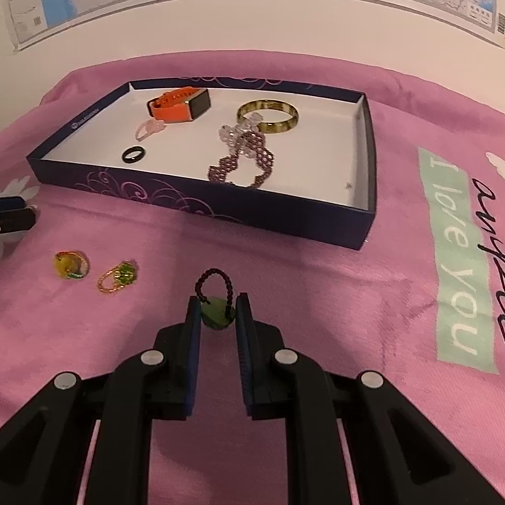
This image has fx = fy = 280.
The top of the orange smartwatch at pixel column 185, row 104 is 2.5 cm above the work surface.
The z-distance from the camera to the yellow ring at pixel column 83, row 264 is 16.8 cm.
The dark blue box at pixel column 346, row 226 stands 2.8 cm high.
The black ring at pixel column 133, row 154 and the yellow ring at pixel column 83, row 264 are 12.4 cm apart.
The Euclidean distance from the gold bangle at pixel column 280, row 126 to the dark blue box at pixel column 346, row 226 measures 13.6 cm.
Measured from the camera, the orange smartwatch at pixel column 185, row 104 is 25.9 cm away.
